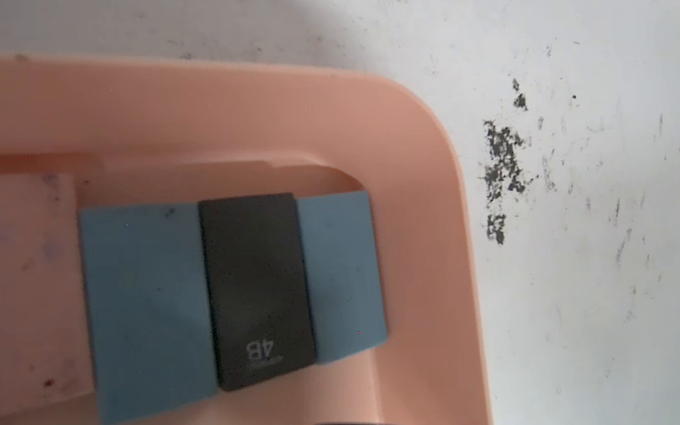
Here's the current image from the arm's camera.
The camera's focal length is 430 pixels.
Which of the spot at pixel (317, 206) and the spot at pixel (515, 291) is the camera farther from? the spot at pixel (515, 291)
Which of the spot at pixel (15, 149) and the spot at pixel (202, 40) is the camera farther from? the spot at pixel (202, 40)
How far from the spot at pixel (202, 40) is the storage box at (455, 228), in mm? 83 mm
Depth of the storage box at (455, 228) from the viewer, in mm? 110 mm
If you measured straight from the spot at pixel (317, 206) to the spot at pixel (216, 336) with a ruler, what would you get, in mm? 41 mm
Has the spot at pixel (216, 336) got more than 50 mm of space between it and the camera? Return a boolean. true
